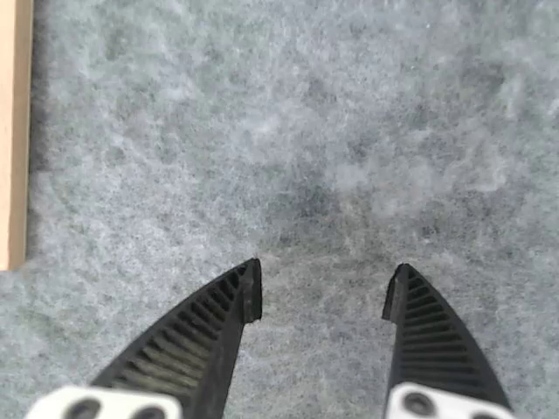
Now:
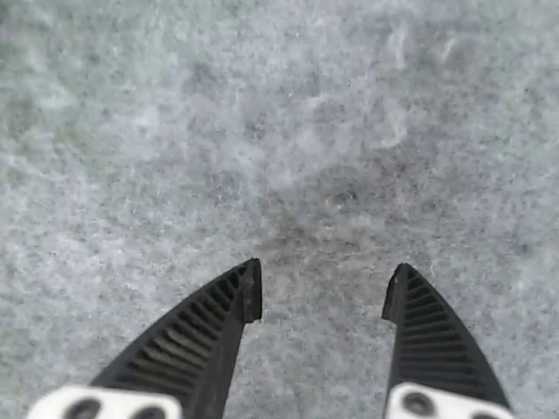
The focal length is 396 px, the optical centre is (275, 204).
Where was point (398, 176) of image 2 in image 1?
[482, 219]
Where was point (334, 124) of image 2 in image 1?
[432, 158]
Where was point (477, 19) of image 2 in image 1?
out of view
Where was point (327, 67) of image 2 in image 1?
[435, 103]
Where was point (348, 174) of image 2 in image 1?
[436, 209]
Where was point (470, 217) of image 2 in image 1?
[541, 270]
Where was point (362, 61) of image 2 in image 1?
[470, 103]
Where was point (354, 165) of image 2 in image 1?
[442, 201]
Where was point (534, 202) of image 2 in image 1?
out of view
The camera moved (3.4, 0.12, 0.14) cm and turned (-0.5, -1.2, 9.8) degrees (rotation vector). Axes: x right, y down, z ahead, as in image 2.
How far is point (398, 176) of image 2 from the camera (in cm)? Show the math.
Same point in image 1: (482, 219)
Lens distortion: small
Corrected for the turn = (482, 219) rotated by (0.5, 1.2, -9.8) degrees = (492, 179)
Disparity in x = 492 - 398 = 94 px
Pixels from centre = 492 - 275 = 217 px
Depth = (focal length × move right - pixels from centre × move ahead) / disparity = (396 × 3.4 - 217 × 0.14) / 94 = (1346.4 - 30.38) / 94 = 1316.02 / 94 = 14.0 cm
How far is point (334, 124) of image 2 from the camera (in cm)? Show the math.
Same point in image 1: (432, 158)
Lens distortion: small
Corrected for the turn = (432, 158) rotated by (0.5, 1.2, -9.8) degrees = (431, 127)
Disparity in x = 431 - 334 = 97 px
Pixels from centre = 431 - 275 = 156 px
Depth = (focal length × move right - pixels from centre × move ahead) / disparity = (396 × 3.4 - 156 × 0.14) / 97 = (1346.4 - 21.84) / 97 = 1324.56 / 97 = 13.7 cm
